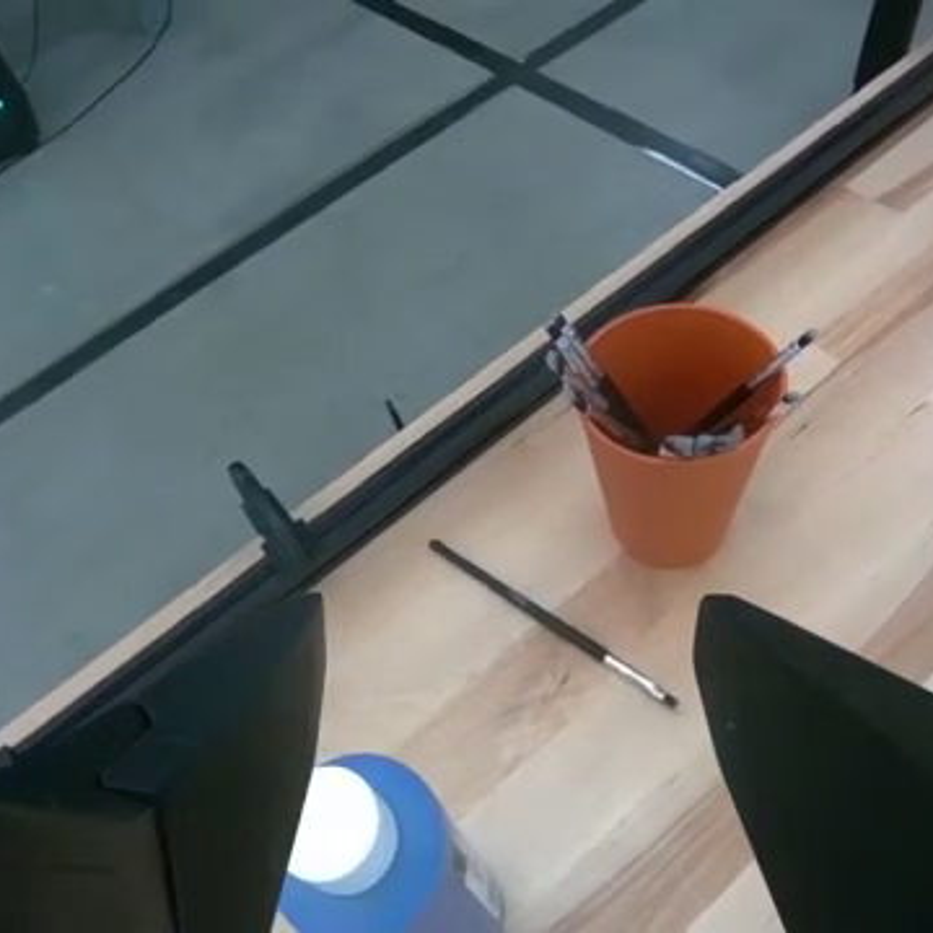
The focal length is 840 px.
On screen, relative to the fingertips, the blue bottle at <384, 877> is lower.
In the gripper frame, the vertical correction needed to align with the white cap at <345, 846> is 3.7 in down.
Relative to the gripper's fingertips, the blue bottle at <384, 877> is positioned 1.1 in to the left, 4.5 in down and 2.7 in forward.
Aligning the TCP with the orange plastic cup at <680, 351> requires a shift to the right.
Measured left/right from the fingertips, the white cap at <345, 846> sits 1.4 in to the left.
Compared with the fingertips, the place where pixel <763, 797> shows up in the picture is lower.
